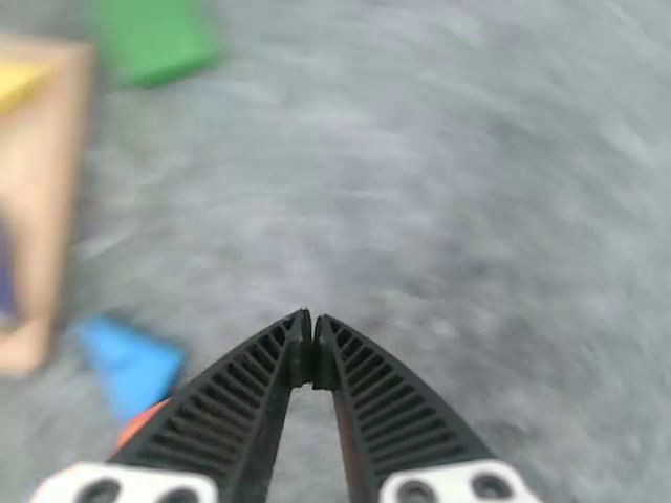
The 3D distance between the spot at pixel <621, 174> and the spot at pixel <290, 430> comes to 0.17 metres.
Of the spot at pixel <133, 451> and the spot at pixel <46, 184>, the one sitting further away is the spot at pixel <46, 184>.
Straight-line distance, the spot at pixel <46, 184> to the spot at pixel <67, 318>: 0.05 metres.
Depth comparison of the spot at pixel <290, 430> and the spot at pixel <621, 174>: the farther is the spot at pixel <621, 174>.
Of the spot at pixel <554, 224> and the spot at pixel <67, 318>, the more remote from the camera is the spot at pixel <554, 224>.
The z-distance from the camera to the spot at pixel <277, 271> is 0.18 metres.
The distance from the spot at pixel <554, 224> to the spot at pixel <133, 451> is 0.18 metres.
